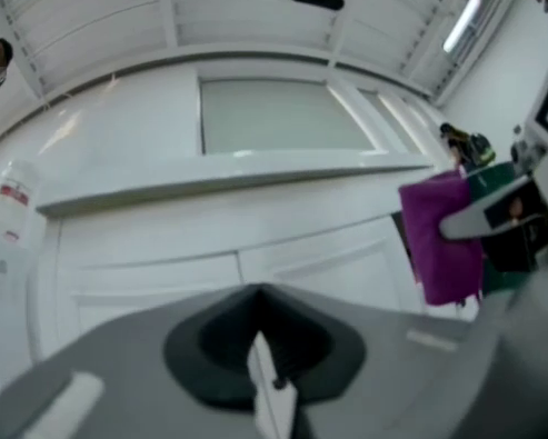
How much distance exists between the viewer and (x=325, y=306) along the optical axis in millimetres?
80

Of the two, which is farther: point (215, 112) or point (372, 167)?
point (215, 112)

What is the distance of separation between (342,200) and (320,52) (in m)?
2.396

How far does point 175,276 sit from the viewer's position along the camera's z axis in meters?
0.185

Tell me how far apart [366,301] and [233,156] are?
0.973 ft

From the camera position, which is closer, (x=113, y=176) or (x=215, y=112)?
(x=113, y=176)

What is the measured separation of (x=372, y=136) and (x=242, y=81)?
59.69 inches

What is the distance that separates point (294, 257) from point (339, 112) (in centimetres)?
194.7

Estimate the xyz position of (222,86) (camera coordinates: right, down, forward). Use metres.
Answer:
(-0.523, -1.412, 1.394)

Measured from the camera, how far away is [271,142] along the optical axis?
119.8 cm

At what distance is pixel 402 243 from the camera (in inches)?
11.04

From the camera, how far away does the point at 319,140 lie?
131.7 cm

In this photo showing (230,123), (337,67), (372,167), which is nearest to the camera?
(372,167)

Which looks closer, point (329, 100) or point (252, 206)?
point (252, 206)

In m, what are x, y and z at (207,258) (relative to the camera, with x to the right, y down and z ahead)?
(-0.085, 0.051, 0.203)

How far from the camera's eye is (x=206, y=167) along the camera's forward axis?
8.43 inches

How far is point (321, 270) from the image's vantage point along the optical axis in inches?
9.13

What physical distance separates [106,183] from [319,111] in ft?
6.102

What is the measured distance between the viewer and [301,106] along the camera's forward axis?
1.482 metres

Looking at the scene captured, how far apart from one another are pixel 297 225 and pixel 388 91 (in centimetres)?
313.9

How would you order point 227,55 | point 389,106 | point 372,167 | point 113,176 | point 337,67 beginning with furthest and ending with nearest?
point 389,106
point 337,67
point 227,55
point 372,167
point 113,176

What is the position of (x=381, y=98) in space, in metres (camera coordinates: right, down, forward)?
(1.788, -1.886, 2.054)

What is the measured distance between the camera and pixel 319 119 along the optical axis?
1448mm
